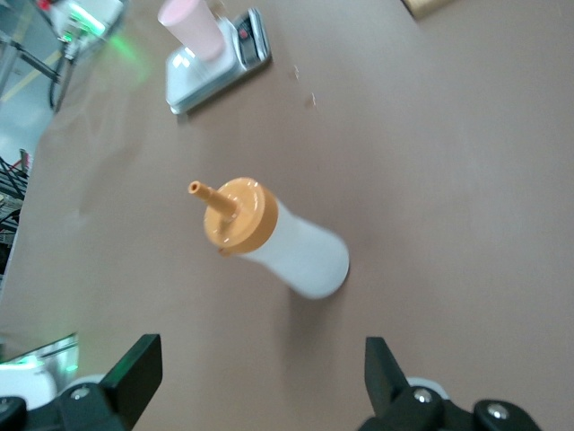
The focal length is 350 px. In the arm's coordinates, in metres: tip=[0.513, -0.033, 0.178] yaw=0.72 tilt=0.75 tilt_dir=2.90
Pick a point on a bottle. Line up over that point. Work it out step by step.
Bottle: at (247, 222)
Where the gripper would land: (374, 365)
Error right in the image ≈ -0.029 m
Error up in the image ≈ 0.081 m
Image right, in the arm's axes = (cos(yaw), sin(yaw)) = (cos(0.72), sin(0.72)) = (0.752, 0.659)
Image up, in the arm's axes = (-sin(yaw), cos(yaw)) = (-0.659, 0.752)
Move = error right × image right + error up × image up = -0.029 × (0.752, 0.659) + 0.081 × (-0.659, 0.752) = (-0.075, 0.042) m
New position = tip + move = (0.513, -0.033) + (-0.075, 0.042) = (0.438, 0.009) m
Length of the move = √((-0.075)² + 0.042²) = 0.086 m
Already lined up (within 0.02 m)? 0.086 ≥ 0.02, so no
